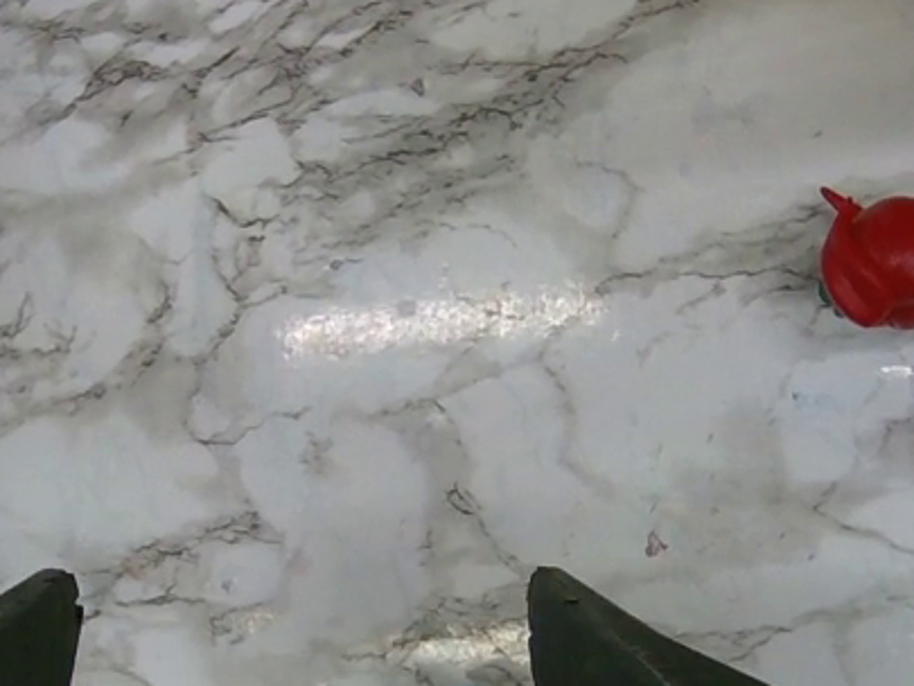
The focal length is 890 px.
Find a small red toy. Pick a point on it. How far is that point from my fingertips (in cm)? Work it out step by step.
Where the fingertips would meet: at (299, 593), depth ≈ 14.9 cm
Small red toy: at (899, 258), depth ≈ 22.3 cm
Ahead = object depth - fingertip depth = 22.3 - 14.9 = 7.4 cm
Right of the fingertips ≈ 15.0 cm
Down from the fingertips ≈ -7.5 cm
Distance = √(ahead² + right² + down²) = √(7.4² + 15.0² + (-7.5)²) = 18.3 cm
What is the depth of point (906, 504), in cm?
26.7
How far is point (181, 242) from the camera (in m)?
0.37
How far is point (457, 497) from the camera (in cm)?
32.8
